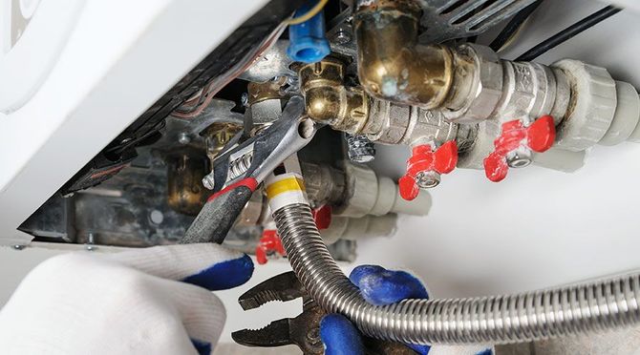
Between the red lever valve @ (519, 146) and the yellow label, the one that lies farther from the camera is the yellow label.
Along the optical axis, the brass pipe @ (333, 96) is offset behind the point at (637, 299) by 7.7 cm.
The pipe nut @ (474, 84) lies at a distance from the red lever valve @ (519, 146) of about 3.9 cm.
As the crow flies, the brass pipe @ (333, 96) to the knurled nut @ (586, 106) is 12.6 cm.
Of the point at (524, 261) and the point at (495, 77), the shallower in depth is the point at (495, 77).
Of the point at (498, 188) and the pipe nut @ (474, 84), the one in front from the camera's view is the pipe nut @ (474, 84).
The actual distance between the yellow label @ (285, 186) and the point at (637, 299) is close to 22.2 cm.
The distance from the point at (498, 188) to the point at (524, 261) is 5.0 cm.
